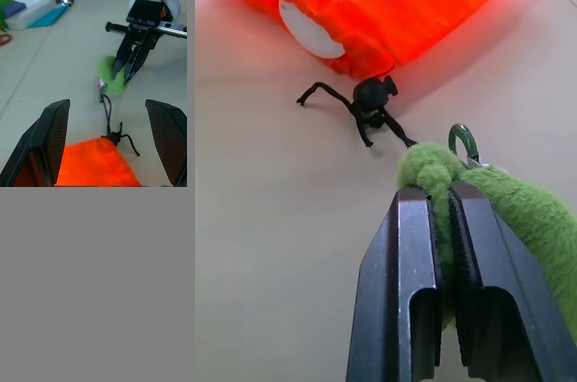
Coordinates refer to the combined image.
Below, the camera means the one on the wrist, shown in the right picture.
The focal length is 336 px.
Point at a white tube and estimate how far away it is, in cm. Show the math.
Location: (312, 31)
Edge pixels: (279, 4), (335, 58)
Size in the image = sqrt((335 - 279)^2 + (58 - 4)^2) = 78 px
True size: about 4.0 cm
Depth = focal length * true size / size in the image = 336 * 4.0 / 78 = 17.2 cm
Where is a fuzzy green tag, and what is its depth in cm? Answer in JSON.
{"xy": [533, 229], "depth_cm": 8.9}
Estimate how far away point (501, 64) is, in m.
0.214
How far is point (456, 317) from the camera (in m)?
0.073
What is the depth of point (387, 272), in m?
0.063
